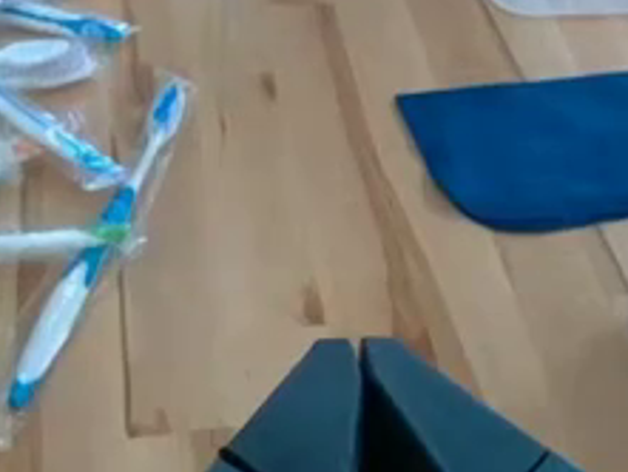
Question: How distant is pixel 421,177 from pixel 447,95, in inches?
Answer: 2.4 inches

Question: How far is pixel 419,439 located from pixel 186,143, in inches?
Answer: 15.4 inches

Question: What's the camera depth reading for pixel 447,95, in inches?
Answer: 19.7 inches

